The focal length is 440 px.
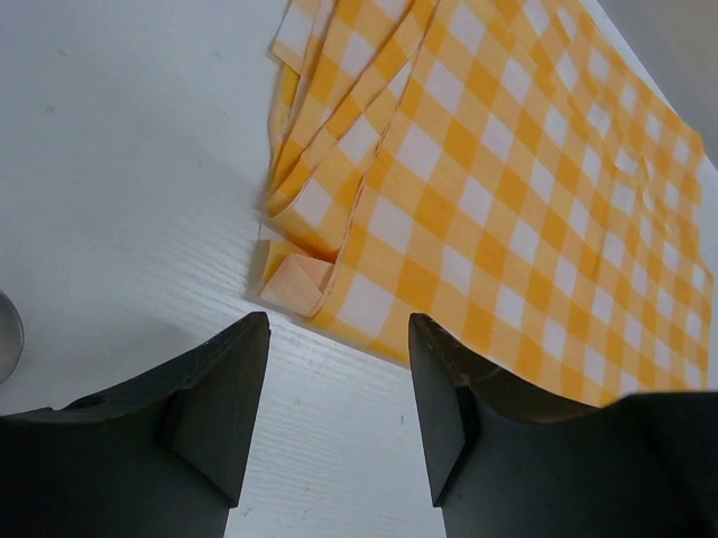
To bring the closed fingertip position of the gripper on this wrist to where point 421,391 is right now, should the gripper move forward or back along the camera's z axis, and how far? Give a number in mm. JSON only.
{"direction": "back", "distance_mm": 22}

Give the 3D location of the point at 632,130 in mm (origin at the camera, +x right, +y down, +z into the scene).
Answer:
(253, -136, 407)

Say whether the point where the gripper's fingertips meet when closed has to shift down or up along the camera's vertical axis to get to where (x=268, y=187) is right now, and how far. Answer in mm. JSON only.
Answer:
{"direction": "up", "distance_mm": 58}

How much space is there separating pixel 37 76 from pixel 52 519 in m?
0.178

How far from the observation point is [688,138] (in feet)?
1.498

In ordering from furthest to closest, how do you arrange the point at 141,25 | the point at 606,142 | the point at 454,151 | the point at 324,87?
the point at 606,142, the point at 454,151, the point at 324,87, the point at 141,25

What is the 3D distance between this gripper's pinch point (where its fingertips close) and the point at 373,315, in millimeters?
67

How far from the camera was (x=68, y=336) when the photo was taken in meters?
0.162

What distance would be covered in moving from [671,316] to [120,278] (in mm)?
459

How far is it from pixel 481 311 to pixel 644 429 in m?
0.234

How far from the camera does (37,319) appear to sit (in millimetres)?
158

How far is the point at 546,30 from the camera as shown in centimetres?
33.5

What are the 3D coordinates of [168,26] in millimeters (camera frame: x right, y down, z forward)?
(-86, -110, 192)

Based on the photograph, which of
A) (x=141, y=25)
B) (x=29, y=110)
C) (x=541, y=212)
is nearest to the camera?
(x=29, y=110)

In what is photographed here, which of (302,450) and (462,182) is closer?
(302,450)

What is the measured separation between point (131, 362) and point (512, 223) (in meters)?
0.238

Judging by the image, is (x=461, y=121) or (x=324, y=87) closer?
(x=324, y=87)

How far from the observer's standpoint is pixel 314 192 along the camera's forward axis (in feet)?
0.687

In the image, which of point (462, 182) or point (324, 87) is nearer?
point (324, 87)

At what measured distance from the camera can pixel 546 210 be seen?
317 mm

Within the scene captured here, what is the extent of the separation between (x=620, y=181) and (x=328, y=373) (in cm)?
31.9

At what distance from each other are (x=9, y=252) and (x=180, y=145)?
0.250ft

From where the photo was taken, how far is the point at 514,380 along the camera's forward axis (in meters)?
0.090

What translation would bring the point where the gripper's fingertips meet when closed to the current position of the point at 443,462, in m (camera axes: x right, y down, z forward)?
(0.024, 0.026, -0.050)

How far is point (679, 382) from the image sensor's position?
39.9 cm

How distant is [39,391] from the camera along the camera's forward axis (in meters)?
0.156

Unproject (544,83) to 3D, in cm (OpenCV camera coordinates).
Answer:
(13.7, -14.4, 32.7)
